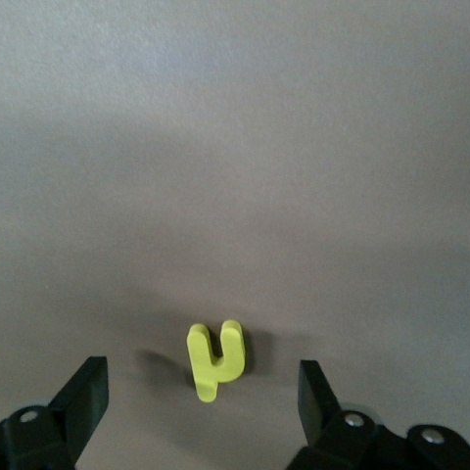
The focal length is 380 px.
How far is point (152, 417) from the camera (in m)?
0.176
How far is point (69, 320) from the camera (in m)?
0.168
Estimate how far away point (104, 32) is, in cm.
14.2
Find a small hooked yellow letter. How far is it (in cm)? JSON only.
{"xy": [210, 369], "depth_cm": 16.1}
